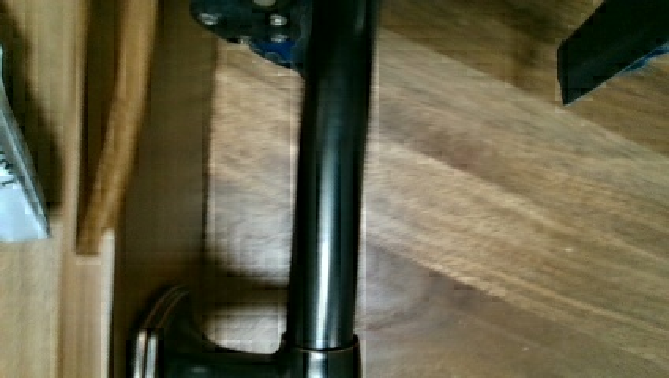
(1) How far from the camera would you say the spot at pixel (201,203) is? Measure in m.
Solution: 0.206 m.
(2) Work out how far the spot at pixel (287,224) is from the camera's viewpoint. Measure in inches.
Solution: 8.3 in.
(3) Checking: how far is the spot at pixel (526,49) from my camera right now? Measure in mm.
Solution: 212 mm.
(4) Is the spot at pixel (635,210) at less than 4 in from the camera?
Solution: No.
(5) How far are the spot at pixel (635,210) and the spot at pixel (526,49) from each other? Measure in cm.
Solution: 8.7 cm.
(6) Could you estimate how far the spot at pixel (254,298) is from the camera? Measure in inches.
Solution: 8.3 in.
